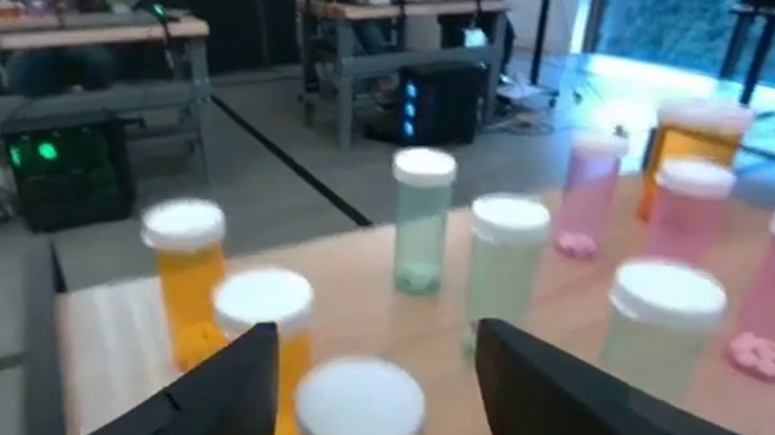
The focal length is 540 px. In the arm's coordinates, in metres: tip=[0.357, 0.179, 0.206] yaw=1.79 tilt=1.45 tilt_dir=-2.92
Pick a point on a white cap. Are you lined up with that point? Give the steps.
White cap: at (668, 295)
Going straight down, the gripper lands at: (374, 376)
Gap right in the picture ~ 0.082 m
Gap up in the picture ~ 0.035 m
Picture right, in the arm's axes = (cos(yaw), sin(yaw)) = (cos(1.79), sin(1.79)) = (-0.217, 0.976)
Picture up, in the arm's axes = (-sin(yaw), cos(yaw)) = (-0.976, -0.217)
Move = gap right * picture right + gap up * picture up = 0.082 * (-0.217, 0.976) + 0.035 * (-0.976, -0.217) = (-0.052, 0.072) m
New position = tip + move = (0.357, 0.179) + (-0.052, 0.072) = (0.305, 0.251) m
Distance to move = sqrt((-0.052)**2 + 0.072**2) = 0.089 m
Lined up (within 0.02 m)? 0.089 >= 0.02, so no
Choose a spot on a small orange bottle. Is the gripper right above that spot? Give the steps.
Small orange bottle: at (360, 399)
Going straight down, the gripper lands at: (374, 376)
Gap right in the picture ~ -0.003 m
Gap up in the picture ~ -0.004 m
Picture right, in the arm's axes = (cos(yaw), sin(yaw)) = (cos(1.79), sin(1.79)) = (-0.217, 0.976)
Picture up, in the arm's axes = (-sin(yaw), cos(yaw)) = (-0.976, -0.217)
Move = gap right * picture right + gap up * picture up = -0.003 * (-0.217, 0.976) + (-0.004) * (-0.976, -0.217) = (0.005, -0.002) m
New position = tip + move = (0.357, 0.179) + (0.005, -0.002) = (0.362, 0.177) m
Distance to move = sqrt(0.005**2 + (-0.002)**2) = 0.005 m
Lined up (within 0.02 m)? 0.005 < 0.02, so yes
